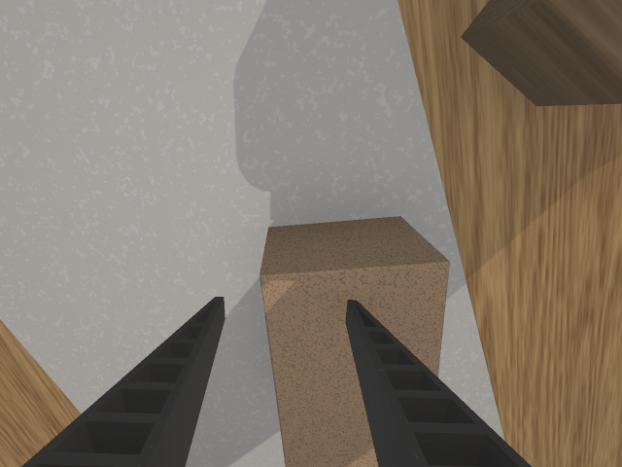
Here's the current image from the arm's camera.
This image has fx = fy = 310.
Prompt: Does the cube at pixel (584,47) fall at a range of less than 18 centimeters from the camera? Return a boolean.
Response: true

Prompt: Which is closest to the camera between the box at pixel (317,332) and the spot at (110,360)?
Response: the box at pixel (317,332)

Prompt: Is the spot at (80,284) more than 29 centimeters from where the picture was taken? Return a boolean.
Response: false

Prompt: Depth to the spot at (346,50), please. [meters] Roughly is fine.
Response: 0.15 meters

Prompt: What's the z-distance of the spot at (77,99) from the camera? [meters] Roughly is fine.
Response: 0.14 meters

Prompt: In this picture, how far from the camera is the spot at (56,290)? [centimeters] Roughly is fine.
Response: 18 centimeters

